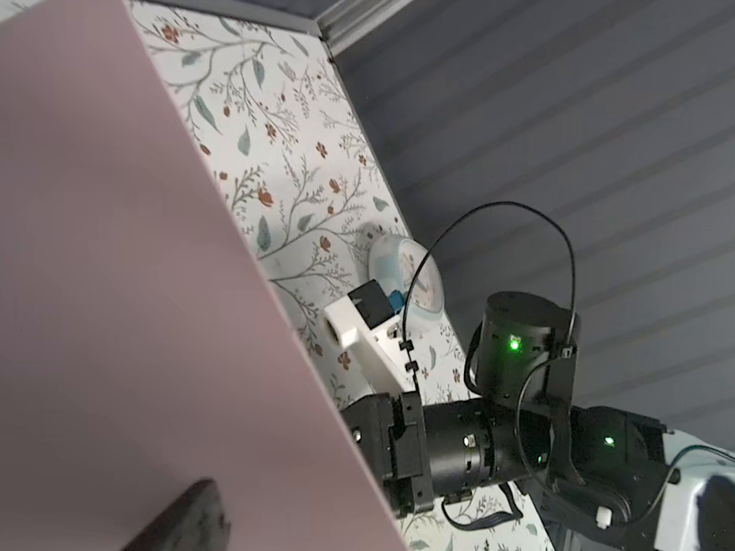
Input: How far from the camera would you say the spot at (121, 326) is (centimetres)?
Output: 10.4 centimetres
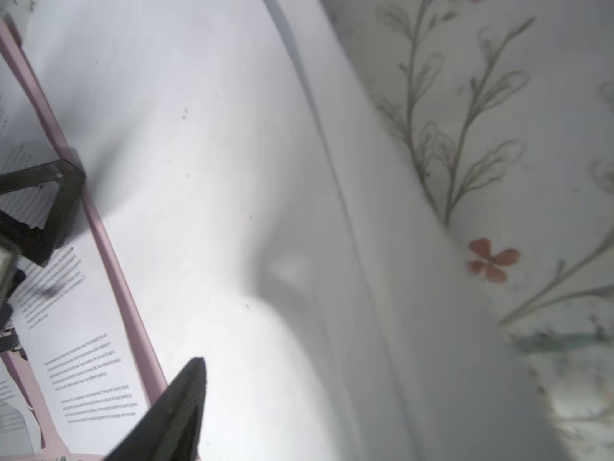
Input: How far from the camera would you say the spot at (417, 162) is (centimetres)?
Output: 8.9 centimetres
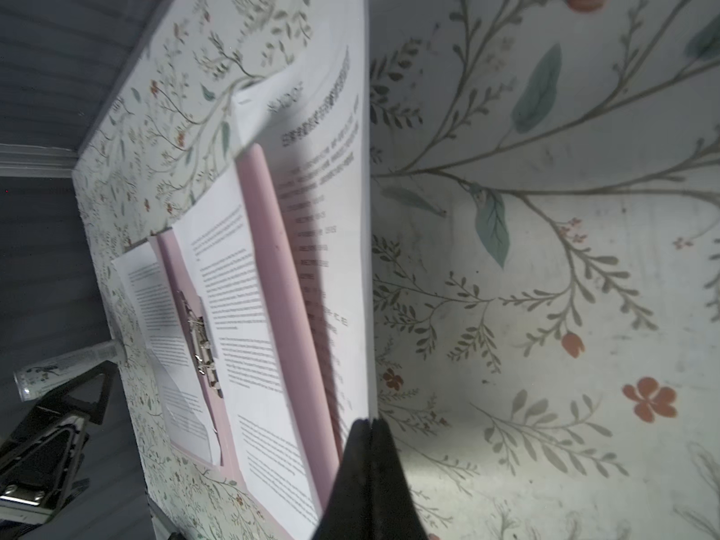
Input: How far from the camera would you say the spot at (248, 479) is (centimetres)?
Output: 35.2 centimetres
